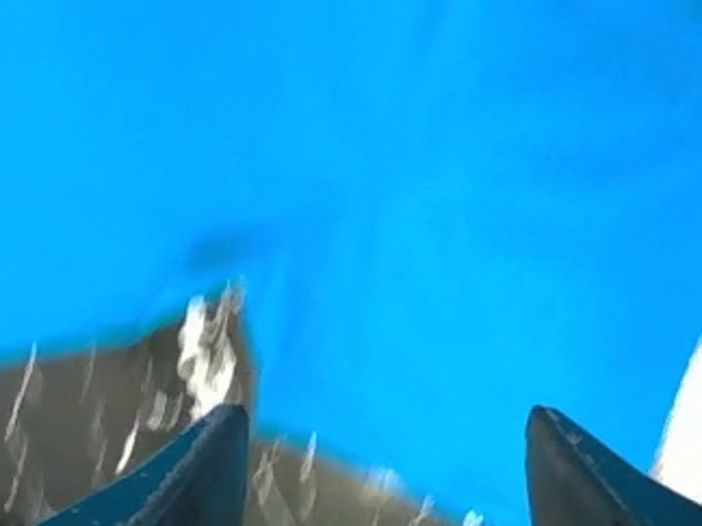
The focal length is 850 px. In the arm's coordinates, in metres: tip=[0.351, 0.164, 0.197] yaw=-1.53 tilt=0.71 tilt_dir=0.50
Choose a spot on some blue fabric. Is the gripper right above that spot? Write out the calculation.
Blue fabric: at (61, 57)
Going straight down, the gripper lands at: (568, 253)
Error right in the image ≈ -0.223 m
Error up in the image ≈ 0.077 m
Image right, in the arm's axes = (cos(yaw), sin(yaw)) = (cos(-1.53), sin(-1.53)) = (0.041, -0.999)
Image up, in the arm's axes = (-sin(yaw), cos(yaw)) = (0.999, 0.041)
Move = error right × image right + error up × image up = -0.223 × (0.041, -0.999) + 0.077 × (0.999, 0.041) = (0.068, 0.226) m
Target = tip + move = (0.351, 0.164) + (0.068, 0.226) = (0.419, 0.390) m
Length of the move = √(0.068² + 0.226²) = 0.236 m
Lined up (within 0.02 m)? 0.236 ≥ 0.02, so no
